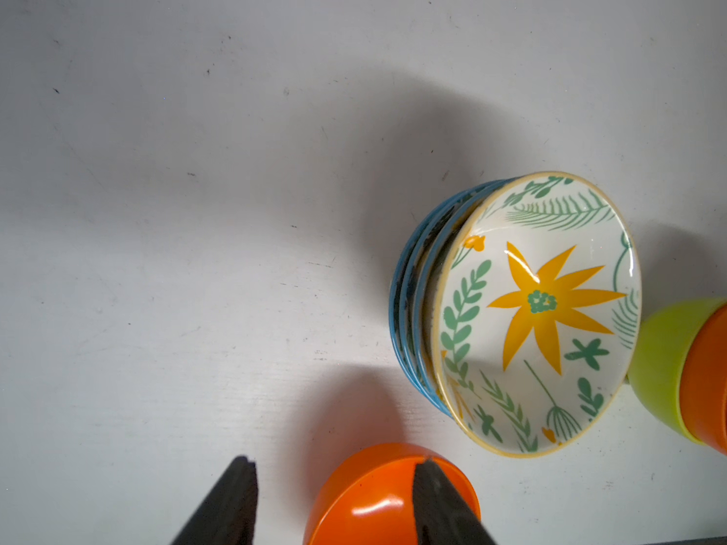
### Gripper aimed at the floral yellow-flower bowl near 537,286, within 0.05 m?
Options: No | Yes
No

### What is the Euclidean distance from the gripper fingertips to the lime green bowl near 671,329?
Options: 0.145 m | 0.304 m | 0.636 m
0.304 m

### What is the depth gap between the gripper fingertips and the floral yellow-flower bowl near 537,286, along the approach direction only?
Options: 0.111 m | 0.202 m
0.111 m

